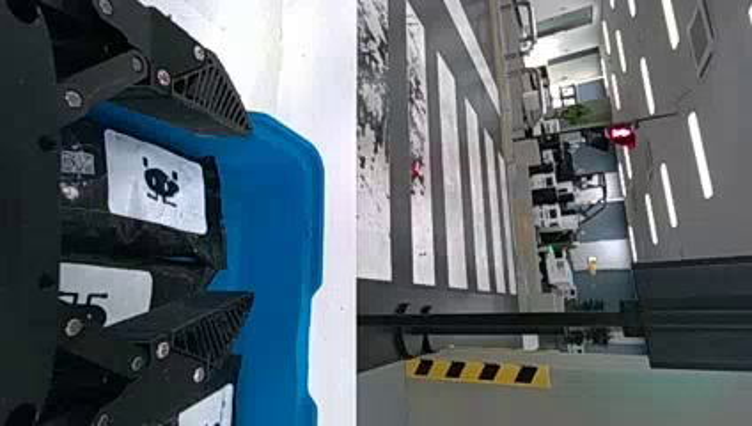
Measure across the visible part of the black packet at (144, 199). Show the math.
True size ~ 7.2 cm
Endpoints: (138, 258), (150, 144)
Apparent size = sqrt((150 - 138)**2 + (258 - 144)**2) = 115 px
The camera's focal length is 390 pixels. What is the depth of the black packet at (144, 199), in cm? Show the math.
Distance = focal length * true size / apparent size = 390 * 7.2 / 115 = 24.4 cm
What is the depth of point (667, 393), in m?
1.662
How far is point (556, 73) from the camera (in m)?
7.424
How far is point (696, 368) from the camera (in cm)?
118.0
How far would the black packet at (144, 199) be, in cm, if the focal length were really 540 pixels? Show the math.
Distance = focal length * true size / apparent size = 540 * 7.2 / 115 = 33.8 cm
